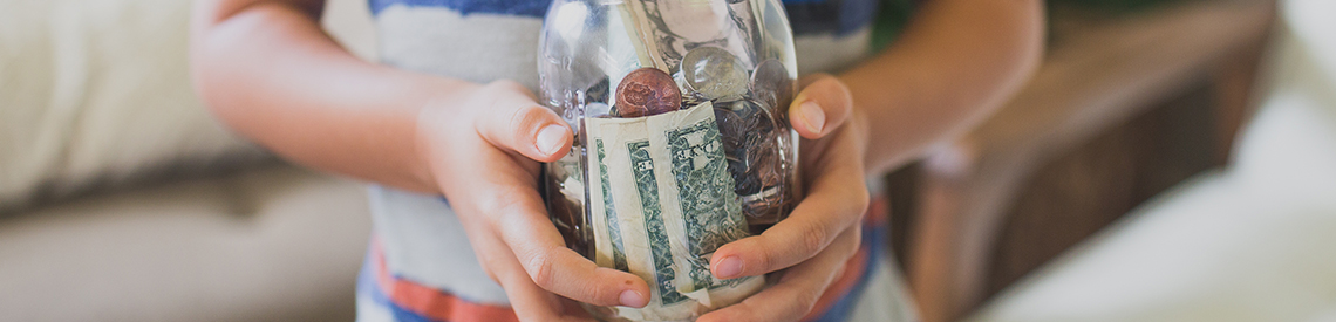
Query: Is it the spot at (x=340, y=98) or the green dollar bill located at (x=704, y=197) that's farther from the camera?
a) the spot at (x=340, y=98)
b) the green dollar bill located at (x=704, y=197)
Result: a)
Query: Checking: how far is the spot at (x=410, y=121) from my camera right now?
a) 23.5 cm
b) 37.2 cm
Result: b)
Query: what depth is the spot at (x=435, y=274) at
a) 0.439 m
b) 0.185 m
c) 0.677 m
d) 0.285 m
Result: a)
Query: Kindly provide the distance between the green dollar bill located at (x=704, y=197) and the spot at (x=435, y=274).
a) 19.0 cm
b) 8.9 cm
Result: a)
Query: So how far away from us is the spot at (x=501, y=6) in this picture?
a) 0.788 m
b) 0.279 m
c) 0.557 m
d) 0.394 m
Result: d)
